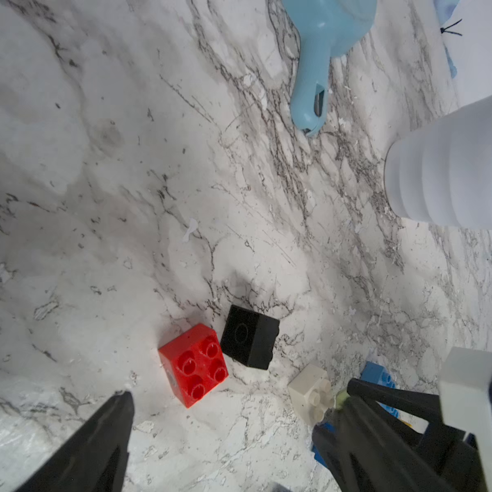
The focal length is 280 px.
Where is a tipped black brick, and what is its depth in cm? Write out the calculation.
Location: (250, 335)
Endpoints: (223, 330), (274, 345)
Apparent size = sqrt((274 - 223)**2 + (345 - 330)**2) = 53 px
Physical size ~ 3.7 cm
Depth = focal length * physical size / apparent size = 280 * 3.7 / 53 = 19.5 cm
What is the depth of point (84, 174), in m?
0.144
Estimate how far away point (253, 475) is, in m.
0.220
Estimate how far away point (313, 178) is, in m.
0.253
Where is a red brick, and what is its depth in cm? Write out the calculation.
Location: (196, 364)
Endpoints: (178, 335), (211, 390)
Apparent size = sqrt((211 - 178)**2 + (390 - 335)**2) = 64 px
Physical size ~ 3.8 cm
Depth = focal length * physical size / apparent size = 280 * 3.8 / 64 = 16.6 cm
